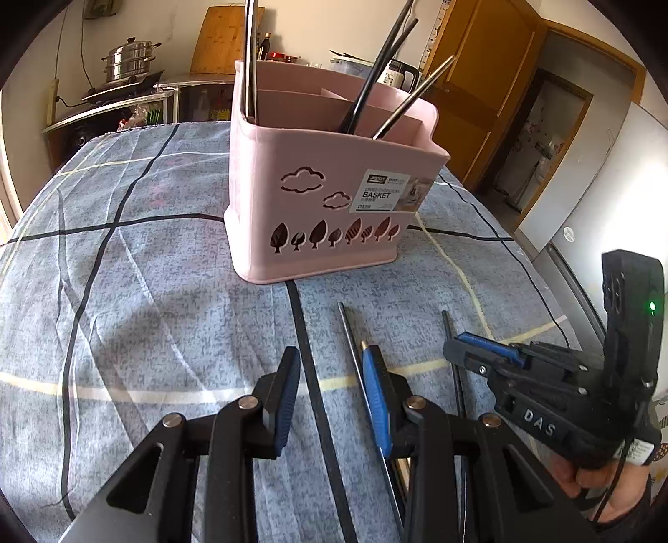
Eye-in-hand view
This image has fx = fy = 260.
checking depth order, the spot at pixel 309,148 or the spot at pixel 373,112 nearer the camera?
That would be the spot at pixel 309,148.
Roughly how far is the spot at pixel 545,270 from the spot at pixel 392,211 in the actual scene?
I'd say 94.9 cm.
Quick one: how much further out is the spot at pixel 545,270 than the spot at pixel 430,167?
by 57.1 cm
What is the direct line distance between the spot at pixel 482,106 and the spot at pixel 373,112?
That's roughly 158.4 cm.
